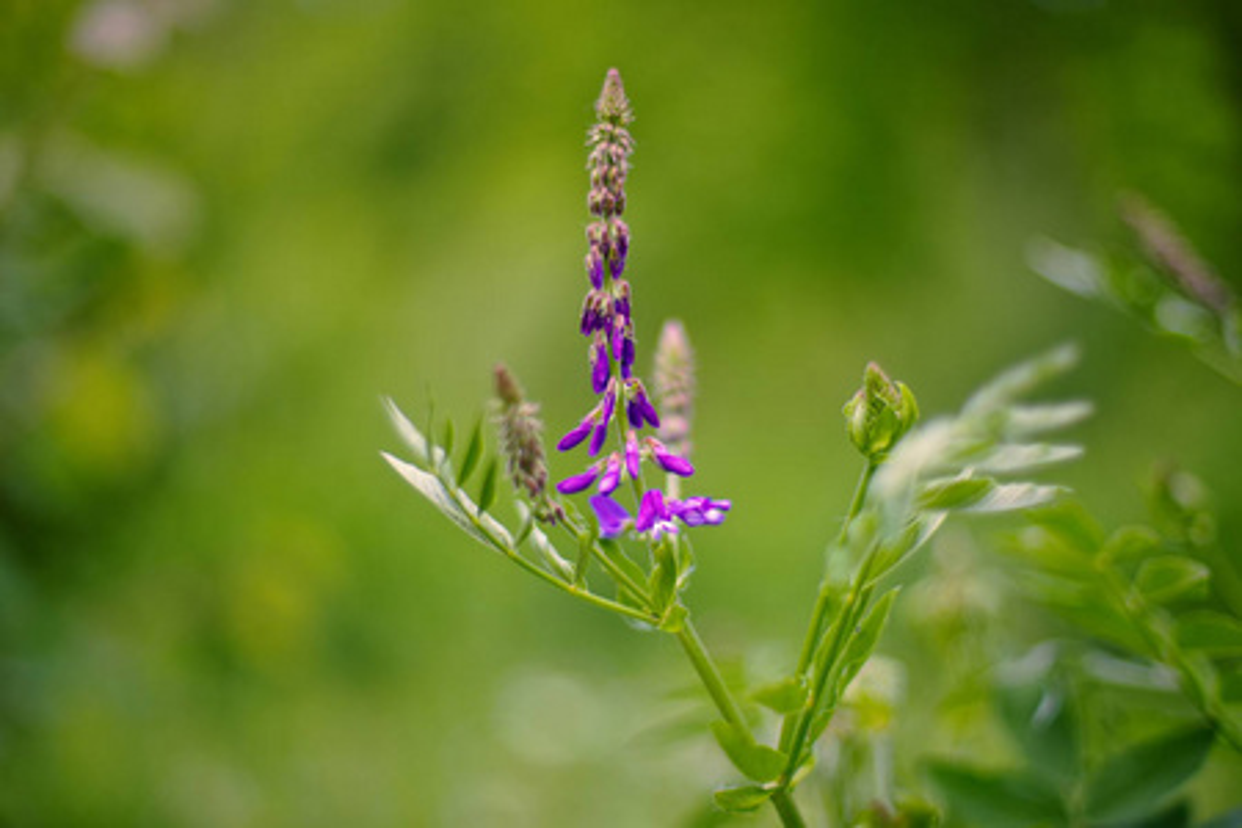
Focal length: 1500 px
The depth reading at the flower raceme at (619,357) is 30 cm.
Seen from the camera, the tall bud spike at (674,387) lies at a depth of 32 cm.
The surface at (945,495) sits 28 cm from the camera.
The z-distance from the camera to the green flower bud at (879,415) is 30 cm.
